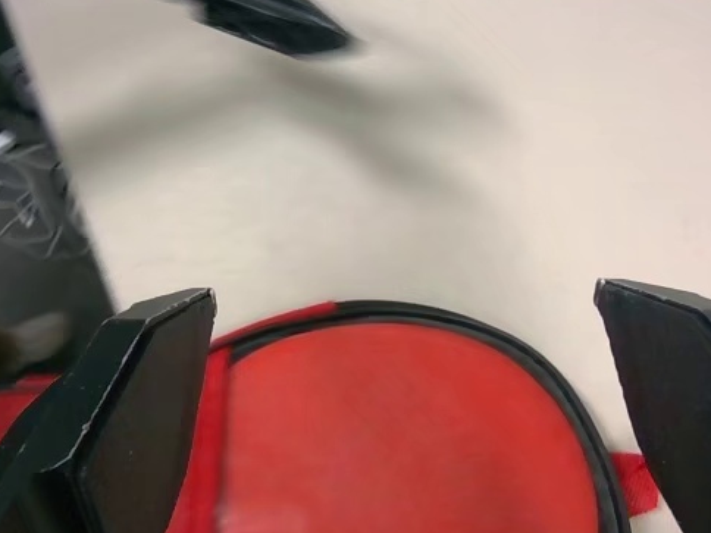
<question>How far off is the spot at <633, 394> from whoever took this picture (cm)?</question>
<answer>The spot at <633, 394> sits about 9 cm away.</answer>
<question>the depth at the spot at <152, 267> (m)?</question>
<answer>Approximately 0.30 m.</answer>
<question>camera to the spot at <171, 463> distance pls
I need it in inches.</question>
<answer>Estimated at 3 in.</answer>
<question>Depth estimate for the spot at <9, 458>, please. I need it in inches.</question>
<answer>Looks like 2 in.</answer>
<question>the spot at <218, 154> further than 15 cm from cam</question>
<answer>yes</answer>
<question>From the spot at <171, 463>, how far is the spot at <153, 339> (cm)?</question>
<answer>Looks like 2 cm.</answer>
